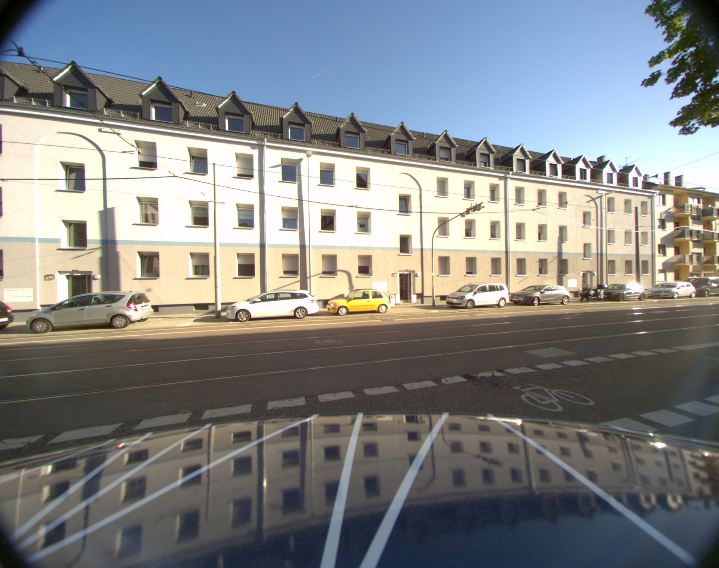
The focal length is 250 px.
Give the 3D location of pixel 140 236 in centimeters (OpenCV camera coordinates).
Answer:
(-1223, -277, 1401)

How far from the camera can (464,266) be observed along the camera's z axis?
792 inches

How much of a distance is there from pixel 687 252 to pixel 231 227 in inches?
1796

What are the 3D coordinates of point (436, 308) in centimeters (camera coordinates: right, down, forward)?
(484, 141, 1620)

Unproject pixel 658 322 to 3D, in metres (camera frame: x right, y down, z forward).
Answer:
(10.88, 1.31, 9.21)

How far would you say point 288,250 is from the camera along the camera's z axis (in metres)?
16.2

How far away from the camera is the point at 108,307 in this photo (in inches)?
424

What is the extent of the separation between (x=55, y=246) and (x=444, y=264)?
77.0 feet

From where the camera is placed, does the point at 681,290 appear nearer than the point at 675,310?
No

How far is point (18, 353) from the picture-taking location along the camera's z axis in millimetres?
7160

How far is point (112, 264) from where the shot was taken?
13667 mm

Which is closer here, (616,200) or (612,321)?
(612,321)

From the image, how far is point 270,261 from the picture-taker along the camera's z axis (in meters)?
15.9

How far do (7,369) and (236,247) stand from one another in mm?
10505

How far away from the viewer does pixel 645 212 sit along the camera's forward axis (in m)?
26.6

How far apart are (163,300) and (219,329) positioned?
5995mm

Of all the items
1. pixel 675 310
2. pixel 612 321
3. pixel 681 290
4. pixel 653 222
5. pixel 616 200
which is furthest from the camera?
pixel 653 222

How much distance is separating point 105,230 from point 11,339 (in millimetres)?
6315

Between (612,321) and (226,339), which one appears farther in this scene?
(612,321)

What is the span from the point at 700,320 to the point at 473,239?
12619 millimetres

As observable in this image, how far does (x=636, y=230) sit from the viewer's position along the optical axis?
22706 mm

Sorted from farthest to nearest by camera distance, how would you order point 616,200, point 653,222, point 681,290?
point 653,222 → point 616,200 → point 681,290

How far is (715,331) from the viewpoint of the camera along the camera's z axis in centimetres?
759
